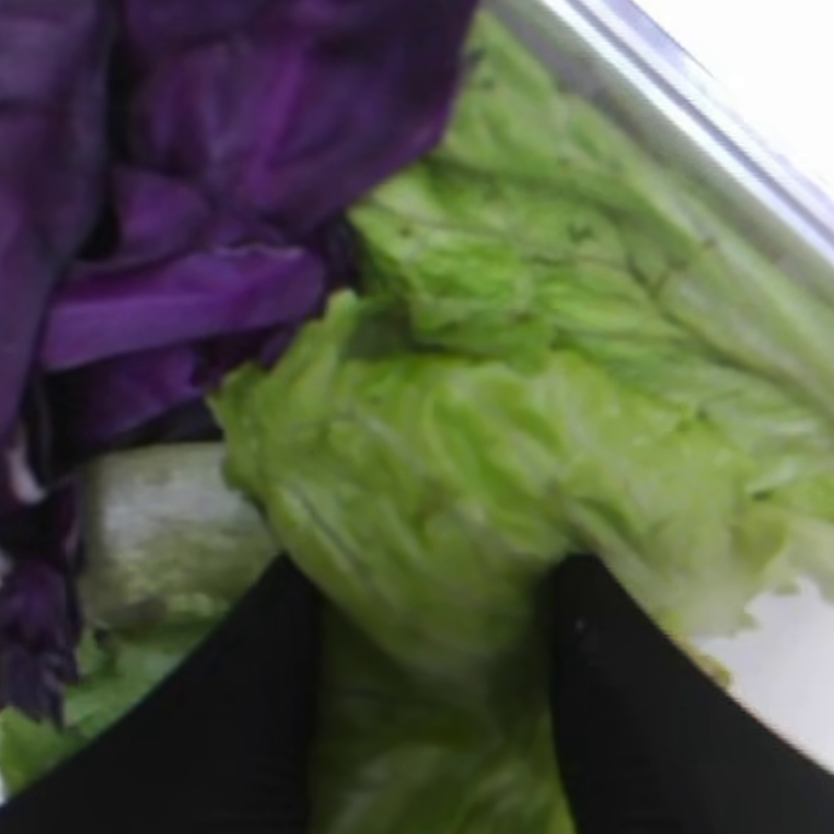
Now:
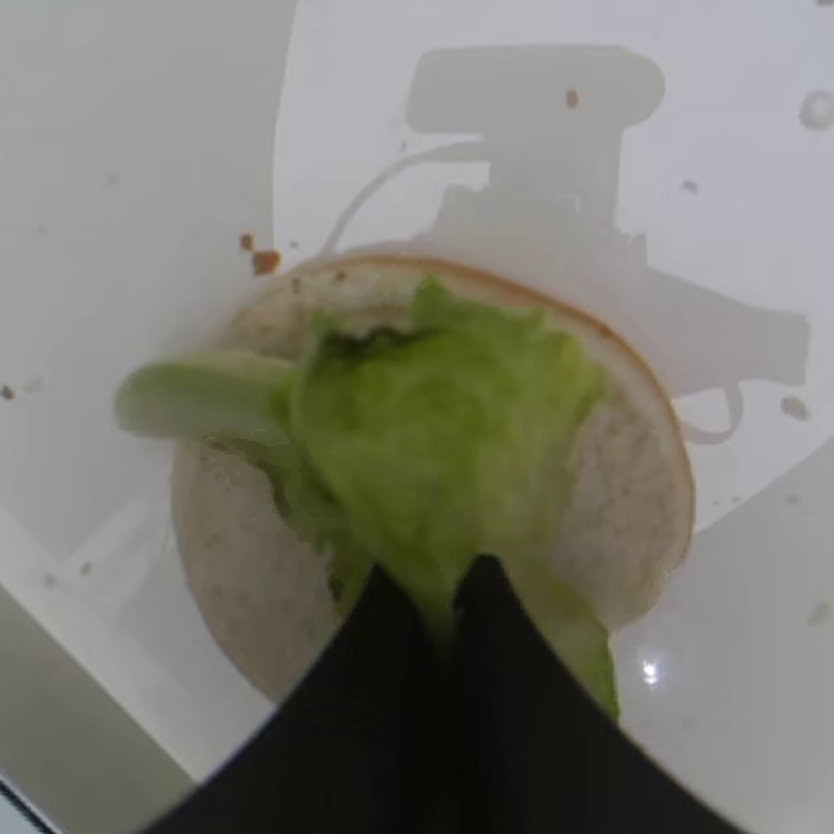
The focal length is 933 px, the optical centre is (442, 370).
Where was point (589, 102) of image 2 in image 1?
out of view
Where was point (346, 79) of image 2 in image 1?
out of view
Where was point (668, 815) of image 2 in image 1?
on the gripper
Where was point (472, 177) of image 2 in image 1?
out of view
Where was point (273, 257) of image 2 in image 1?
out of view
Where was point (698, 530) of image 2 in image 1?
out of view
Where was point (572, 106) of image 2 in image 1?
out of view
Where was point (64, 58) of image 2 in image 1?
out of view
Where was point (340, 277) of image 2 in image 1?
out of view
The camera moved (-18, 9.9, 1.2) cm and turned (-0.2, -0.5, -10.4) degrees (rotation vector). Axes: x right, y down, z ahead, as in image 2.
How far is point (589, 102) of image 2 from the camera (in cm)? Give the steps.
In image 1: out of view, so can't triangulate
Estimated depth: about 15.1 cm
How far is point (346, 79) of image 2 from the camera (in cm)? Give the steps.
In image 1: out of view, so can't triangulate
Estimated depth: about 15.4 cm
